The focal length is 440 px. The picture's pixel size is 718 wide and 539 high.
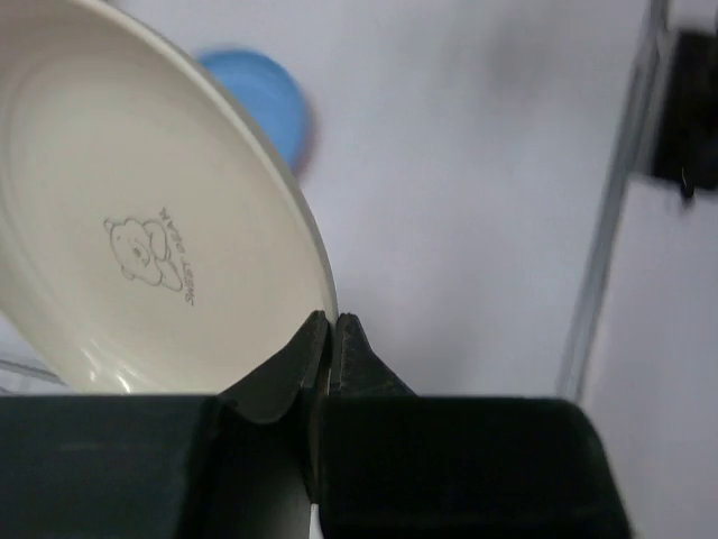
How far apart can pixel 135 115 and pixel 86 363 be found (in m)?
0.132

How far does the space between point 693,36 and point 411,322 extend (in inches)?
17.28

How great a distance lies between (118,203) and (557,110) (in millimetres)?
469

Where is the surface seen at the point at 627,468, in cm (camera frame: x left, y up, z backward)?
(-26.7, -18.8, -42.0)

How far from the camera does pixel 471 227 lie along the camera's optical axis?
0.474 m

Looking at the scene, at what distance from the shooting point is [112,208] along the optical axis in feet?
0.594

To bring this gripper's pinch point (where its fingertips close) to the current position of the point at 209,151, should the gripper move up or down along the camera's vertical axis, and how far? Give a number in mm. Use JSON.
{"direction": "up", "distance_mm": 58}

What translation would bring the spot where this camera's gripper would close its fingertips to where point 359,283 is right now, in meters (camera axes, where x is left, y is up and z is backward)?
(-0.015, 0.006, -0.329)

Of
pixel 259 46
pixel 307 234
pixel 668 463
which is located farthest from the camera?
pixel 259 46

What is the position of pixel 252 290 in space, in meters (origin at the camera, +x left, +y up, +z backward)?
(0.038, -0.006, -0.172)

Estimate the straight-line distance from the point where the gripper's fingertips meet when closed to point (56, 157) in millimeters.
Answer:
134

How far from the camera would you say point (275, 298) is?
0.550 feet

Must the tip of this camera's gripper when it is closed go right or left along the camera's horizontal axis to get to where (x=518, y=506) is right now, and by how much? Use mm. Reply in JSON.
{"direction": "right", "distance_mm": 17}

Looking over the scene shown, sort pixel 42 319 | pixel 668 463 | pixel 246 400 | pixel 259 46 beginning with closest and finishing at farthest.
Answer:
pixel 246 400 < pixel 42 319 < pixel 668 463 < pixel 259 46

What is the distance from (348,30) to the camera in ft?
1.728

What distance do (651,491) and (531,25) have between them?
1.661 feet

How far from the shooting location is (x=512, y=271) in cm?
46.2

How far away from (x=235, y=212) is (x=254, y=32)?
479mm

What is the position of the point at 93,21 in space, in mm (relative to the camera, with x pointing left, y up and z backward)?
(79, 77, -134)

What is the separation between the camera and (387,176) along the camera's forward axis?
1.618ft

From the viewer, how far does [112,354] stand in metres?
0.220

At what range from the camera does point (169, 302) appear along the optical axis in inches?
7.68

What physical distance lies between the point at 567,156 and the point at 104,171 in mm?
456

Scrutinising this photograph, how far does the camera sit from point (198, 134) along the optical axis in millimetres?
147

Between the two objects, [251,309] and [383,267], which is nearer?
[251,309]

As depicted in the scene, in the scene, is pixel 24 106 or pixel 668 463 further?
pixel 668 463

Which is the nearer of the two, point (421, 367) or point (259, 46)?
point (421, 367)
